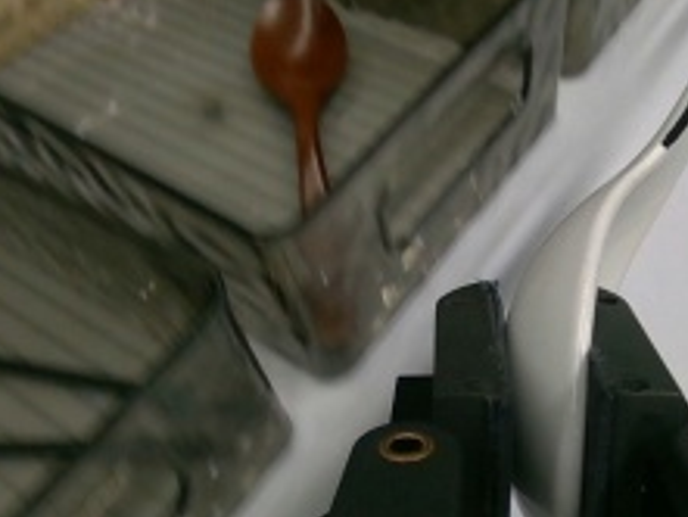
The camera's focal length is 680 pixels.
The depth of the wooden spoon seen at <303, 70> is 29.0 cm.
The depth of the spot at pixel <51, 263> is 24.9 cm.
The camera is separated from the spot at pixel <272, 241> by 15.9 cm.
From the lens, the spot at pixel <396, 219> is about 19.7 cm away.
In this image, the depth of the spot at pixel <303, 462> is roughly 20.6 cm.
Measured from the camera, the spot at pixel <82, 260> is 21.8 cm away.
